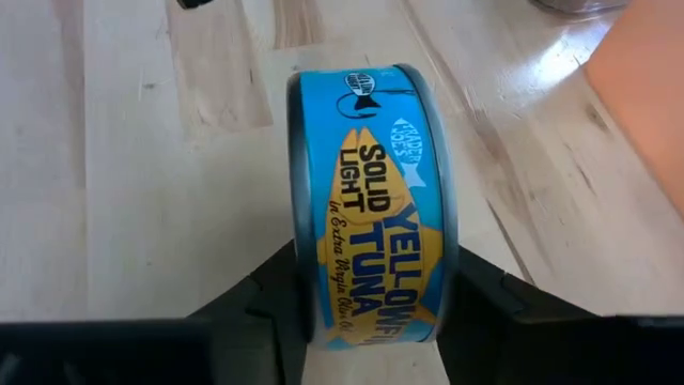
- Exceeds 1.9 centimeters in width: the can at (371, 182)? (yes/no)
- Yes.
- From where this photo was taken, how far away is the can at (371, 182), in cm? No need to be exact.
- It's 7 centimeters away.
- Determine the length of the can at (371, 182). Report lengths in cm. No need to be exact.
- I make the can at (371, 182) about 7 centimeters.
